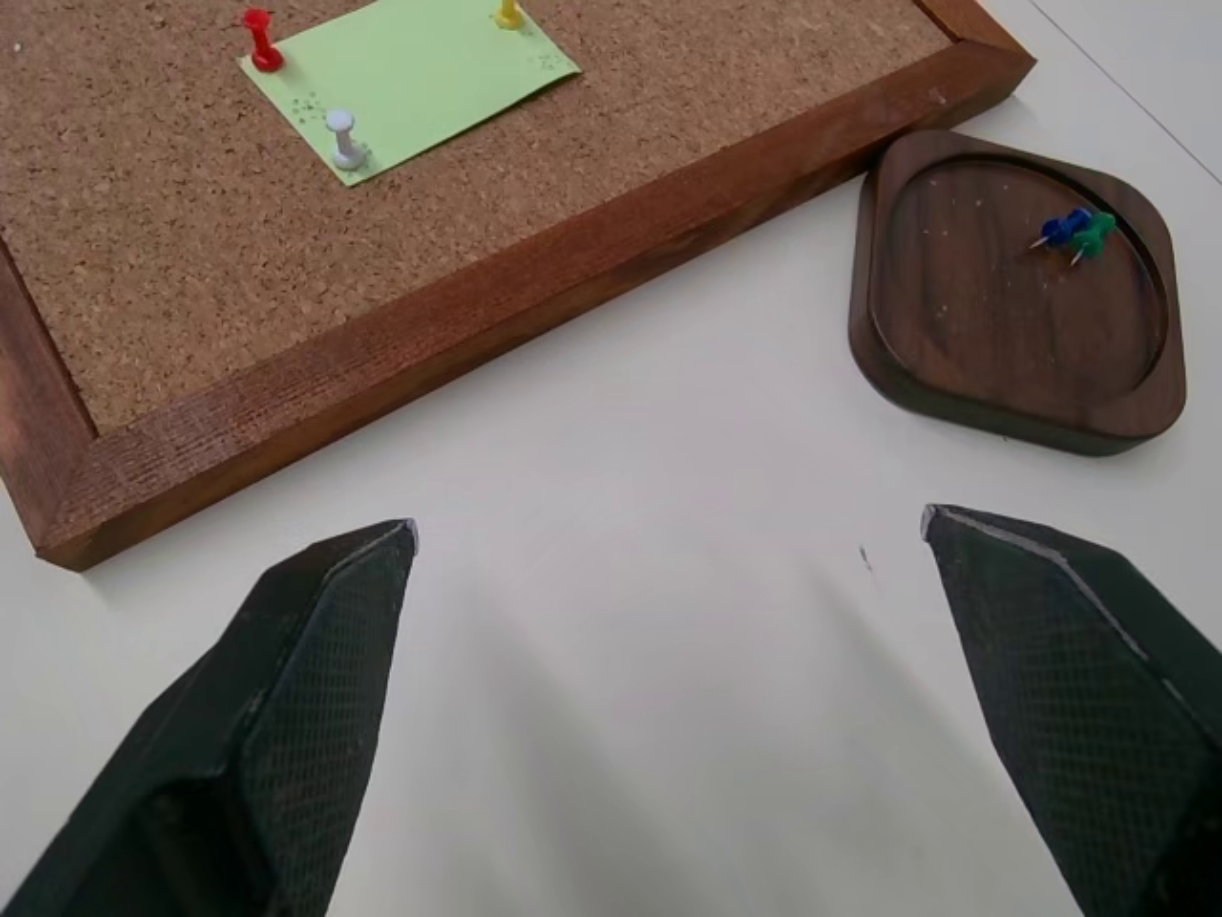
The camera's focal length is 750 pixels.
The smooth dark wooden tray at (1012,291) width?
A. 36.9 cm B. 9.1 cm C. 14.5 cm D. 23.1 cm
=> B
